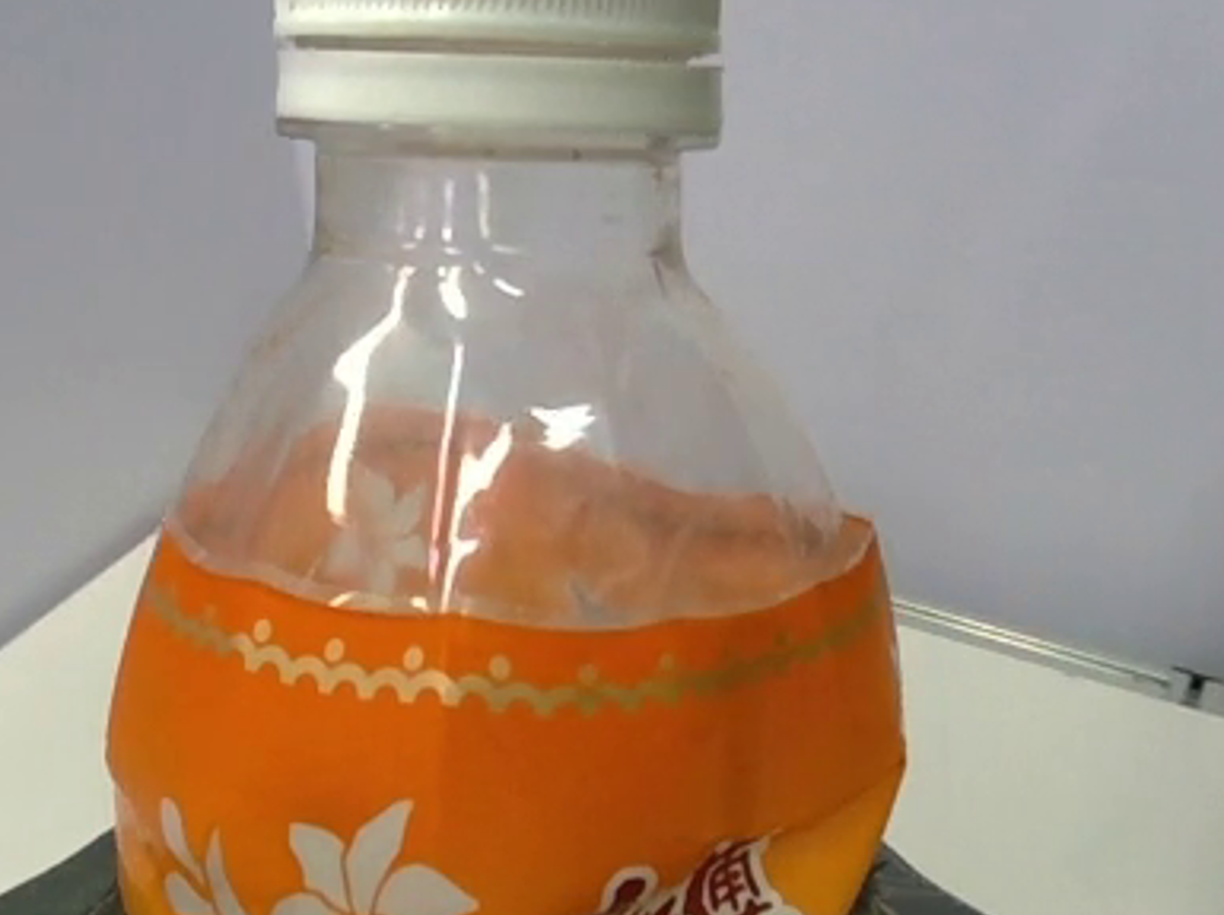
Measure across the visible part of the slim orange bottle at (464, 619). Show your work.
Actual size ≈ 5.1 cm
Edge pixels: (135, 619), (888, 619)
Size in pixels = 888 - 135 = 753 px
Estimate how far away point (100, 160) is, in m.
0.815
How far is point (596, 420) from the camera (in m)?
0.086
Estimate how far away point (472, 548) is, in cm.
8.2
